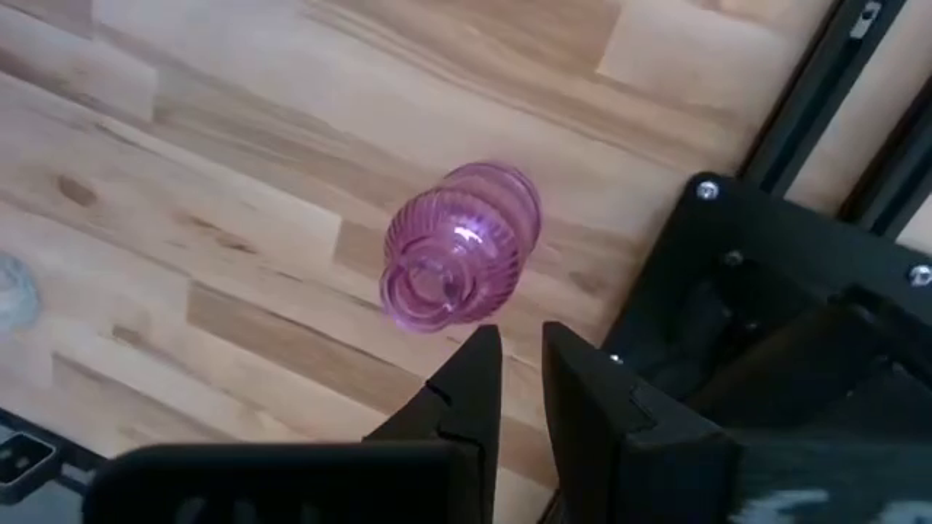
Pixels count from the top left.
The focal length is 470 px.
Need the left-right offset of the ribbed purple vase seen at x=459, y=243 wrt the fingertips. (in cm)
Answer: 1.7 cm to the left.
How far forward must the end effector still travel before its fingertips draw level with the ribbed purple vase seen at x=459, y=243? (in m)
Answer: 0.075 m.
